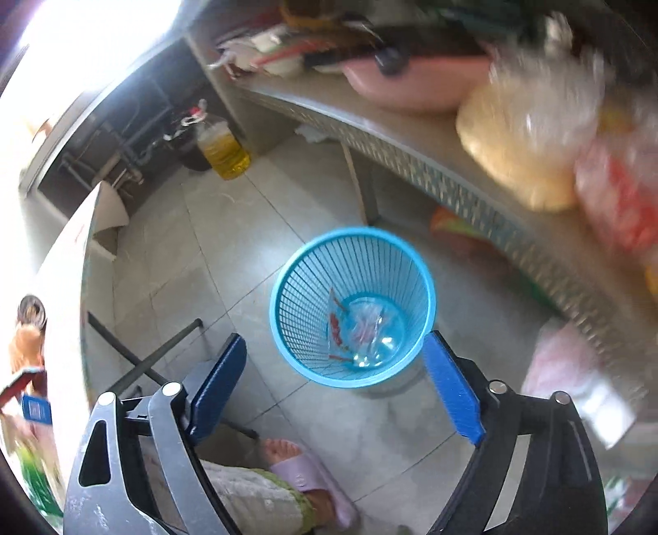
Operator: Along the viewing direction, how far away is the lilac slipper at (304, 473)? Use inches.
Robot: Roughly 15.5 in.
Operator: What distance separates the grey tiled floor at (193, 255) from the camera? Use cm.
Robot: Maybe 83.6 cm.
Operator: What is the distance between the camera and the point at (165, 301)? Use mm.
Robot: Roughly 781 mm from the viewpoint.
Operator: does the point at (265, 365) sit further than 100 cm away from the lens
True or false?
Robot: False.
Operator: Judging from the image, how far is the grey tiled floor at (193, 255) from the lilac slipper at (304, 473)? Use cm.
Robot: Roughly 80.7 cm.
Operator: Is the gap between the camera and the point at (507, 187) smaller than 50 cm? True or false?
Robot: True.
